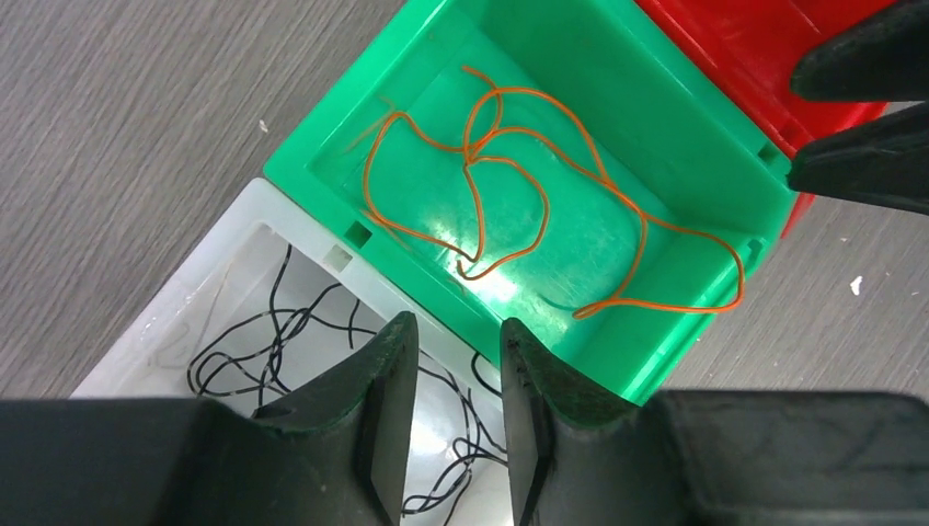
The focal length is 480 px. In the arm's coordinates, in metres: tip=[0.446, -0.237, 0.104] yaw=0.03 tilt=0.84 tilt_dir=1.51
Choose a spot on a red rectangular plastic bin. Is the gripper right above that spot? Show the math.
Red rectangular plastic bin: at (746, 38)
Spot straight below the gripper: (454, 319)
Offset right in the image ≈ 0.155 m
Offset up in the image ≈ 0.129 m
Image right, in the arm's axes = (cos(yaw), sin(yaw)) = (cos(0.03), sin(0.03)) = (1.000, 0.030)
Image up, in the arm's axes = (-sin(yaw), cos(yaw)) = (-0.030, 1.000)
Move = offset right × image right + offset up × image up = 0.155 × (1.000, 0.030) + 0.129 × (-0.030, 1.000) = (0.151, 0.134) m
Goal = tip + move = (0.446, -0.237) + (0.151, 0.134) = (0.597, -0.103) m
Length of the move = √(0.151² + 0.134²) = 0.202 m
Lined up (within 0.02 m)? 0.202 ≥ 0.02, so no
